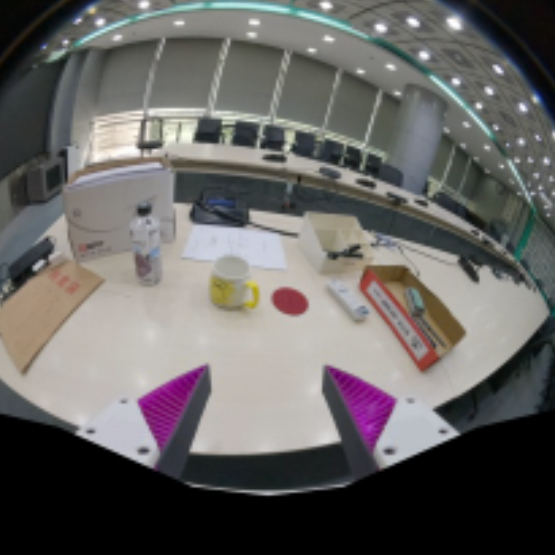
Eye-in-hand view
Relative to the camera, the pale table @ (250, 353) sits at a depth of 427 mm.
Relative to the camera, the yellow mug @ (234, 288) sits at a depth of 464 mm.
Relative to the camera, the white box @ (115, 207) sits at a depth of 471 mm.
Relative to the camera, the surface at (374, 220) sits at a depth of 2852 mm.
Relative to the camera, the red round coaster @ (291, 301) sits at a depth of 568 mm.
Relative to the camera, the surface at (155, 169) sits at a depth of 499 mm.
